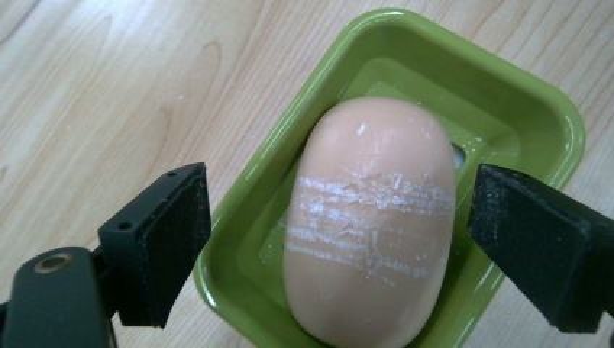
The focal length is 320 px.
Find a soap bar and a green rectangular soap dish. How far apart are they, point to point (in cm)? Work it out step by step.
Soap bar: pixel (369, 218), depth: about 10.3 cm
Green rectangular soap dish: pixel (536, 108), depth: about 11.3 cm
Gap across the image: about 7.3 cm
Depth gap = 11.3 - 10.3 = 1.0 cm
Distance = sqrt(gap across the image^2 + depth gap^2) = sqrt(7.3^2 + 1.0^2) = 7.4 cm
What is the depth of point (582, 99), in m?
0.14
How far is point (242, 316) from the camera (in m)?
0.11
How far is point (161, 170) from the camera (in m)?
0.16
